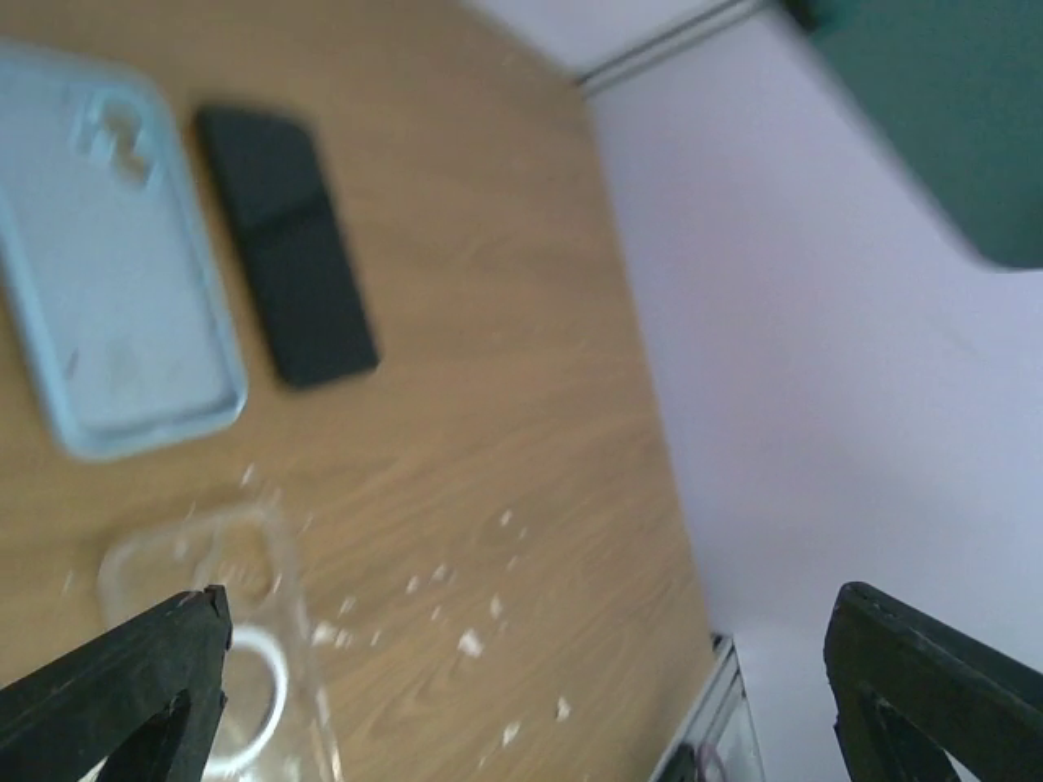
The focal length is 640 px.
I want to know how far the phone @ <258, 150> is from the camera. Measure in centimetres. Digits only.
Answer:
32.4
What's your best estimate of how long the phone @ <258, 150> is (centimetres)? Digits only.
Answer:
14.4
